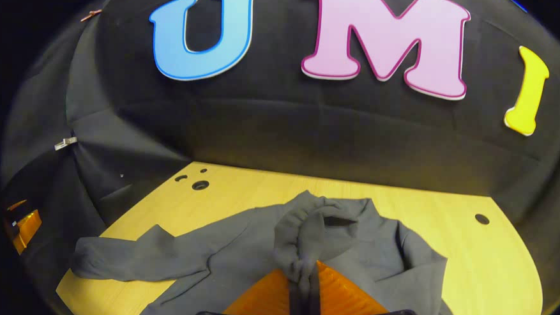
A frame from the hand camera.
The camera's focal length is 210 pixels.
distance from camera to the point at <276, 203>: 19.2 in
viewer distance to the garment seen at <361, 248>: 12.5 in
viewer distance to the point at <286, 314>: 2.7 in
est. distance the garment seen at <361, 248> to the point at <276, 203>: 9.4 in
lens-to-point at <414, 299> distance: 7.0 in
